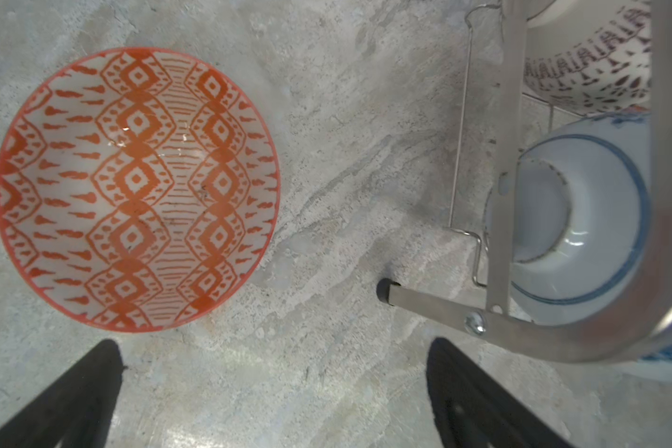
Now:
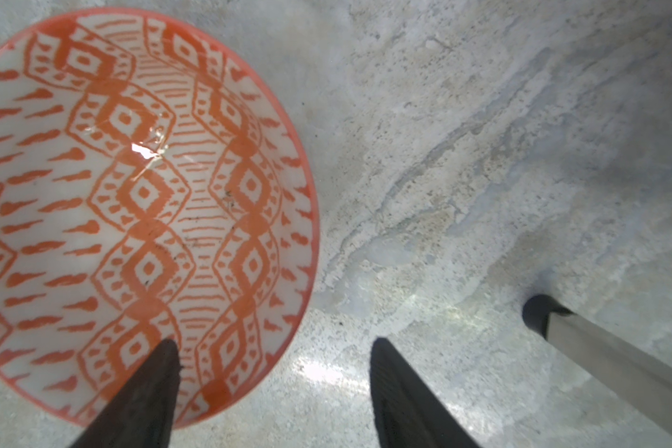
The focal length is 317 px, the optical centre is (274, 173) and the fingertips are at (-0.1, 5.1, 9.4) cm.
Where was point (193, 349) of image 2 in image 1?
[175, 288]
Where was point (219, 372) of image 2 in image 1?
[202, 293]
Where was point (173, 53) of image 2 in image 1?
[202, 85]
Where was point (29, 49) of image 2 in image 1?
[113, 60]
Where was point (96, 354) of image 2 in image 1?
[98, 287]
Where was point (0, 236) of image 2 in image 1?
[35, 183]
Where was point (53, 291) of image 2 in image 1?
[61, 238]
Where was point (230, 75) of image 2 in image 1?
[237, 105]
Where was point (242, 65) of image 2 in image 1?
[248, 101]
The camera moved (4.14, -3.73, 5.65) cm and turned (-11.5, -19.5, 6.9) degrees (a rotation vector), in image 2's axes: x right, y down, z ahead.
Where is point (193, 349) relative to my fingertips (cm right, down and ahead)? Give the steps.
Match in image 1: (175, 288)
Lens distortion: small
Without the rotation = (175, 288) rotated by (11.5, 19.5, -6.9) degrees = (298, 220)
Parallax in y = 220 − 349 = -129 px
Pixels from centre = 220 − 173 = 47 px
Depth = (focal length × move down − pixels from centre × move ahead) / parallax = (317 × (-3.73) − 47 × 5.65) / (-129) = (-1182.41 − 265.55) / (-129) = -1447.96 / (-129) = 11.2 cm
Right of the camera ≈ -2.8 cm
Down from the camera ≈ 5.8 cm
Offset = (right, down, depth) − fingertips = (-2.8, 5.8, 11.2) − (-0.1, 5.1, 9.4) = (-2.7, 0.7, 1.8) cm
Would closing now pinch that exact spot? maybe
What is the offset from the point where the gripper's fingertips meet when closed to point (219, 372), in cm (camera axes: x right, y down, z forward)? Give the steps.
Match in image 1: (202, 293)
Lens distortion: small
Without the rotation = (202, 293) rotated by (11.5, 19.5, -6.9) degrees = (323, 224)
Parallax in y = 224 − 372 = -148 px
Pixels from centre = 224 − 173 = 51 px
Depth = (focal length × move down − pixels from centre × move ahead) / parallax = (317 × (-3.73) − 51 × 5.65) / (-148) = (-1182.41 − 288.15) / (-148) = -1470.56 / (-148) = 9.9 cm
Right of the camera ≈ -1.7 cm
Down from the camera ≈ 5.8 cm
Offset = (right, down, depth) − fingertips = (-1.7, 5.8, 9.9) − (-0.1, 5.1, 9.4) = (-1.6, 0.7, 0.5) cm
Would closing now pinch that exact spot? yes
